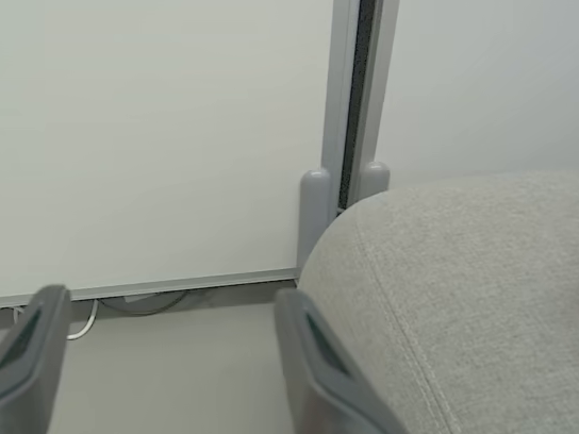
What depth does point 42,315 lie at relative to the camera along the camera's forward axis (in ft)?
0.289

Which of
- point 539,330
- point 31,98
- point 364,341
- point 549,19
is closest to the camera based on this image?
point 539,330

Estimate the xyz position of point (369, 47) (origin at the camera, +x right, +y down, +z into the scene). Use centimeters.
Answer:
(9.1, -20.0, 67.3)

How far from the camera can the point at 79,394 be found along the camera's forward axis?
66.3 centimetres

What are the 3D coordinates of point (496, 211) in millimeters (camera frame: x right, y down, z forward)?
(142, -3, 403)

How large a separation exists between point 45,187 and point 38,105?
0.110 meters

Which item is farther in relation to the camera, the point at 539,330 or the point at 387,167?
the point at 387,167

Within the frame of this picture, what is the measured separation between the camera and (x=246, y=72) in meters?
0.645

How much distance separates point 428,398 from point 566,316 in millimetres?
86

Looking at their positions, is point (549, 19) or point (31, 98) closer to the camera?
point (31, 98)

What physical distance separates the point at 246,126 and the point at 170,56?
0.418 ft

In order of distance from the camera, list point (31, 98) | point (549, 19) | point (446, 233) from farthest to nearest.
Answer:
point (549, 19) → point (31, 98) → point (446, 233)

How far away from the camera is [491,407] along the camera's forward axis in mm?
260

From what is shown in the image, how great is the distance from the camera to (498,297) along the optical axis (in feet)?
1.050

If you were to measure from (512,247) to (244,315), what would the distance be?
20.93 inches

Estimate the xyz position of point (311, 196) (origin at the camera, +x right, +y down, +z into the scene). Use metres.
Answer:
(0.027, -0.028, 0.748)

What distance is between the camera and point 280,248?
0.787 metres

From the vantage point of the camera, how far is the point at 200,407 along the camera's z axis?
663 mm

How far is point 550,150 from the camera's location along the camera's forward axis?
0.799 m

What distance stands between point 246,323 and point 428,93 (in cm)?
40.9

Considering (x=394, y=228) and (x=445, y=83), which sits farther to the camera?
(x=445, y=83)

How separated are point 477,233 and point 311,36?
359 millimetres

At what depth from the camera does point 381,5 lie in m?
0.647
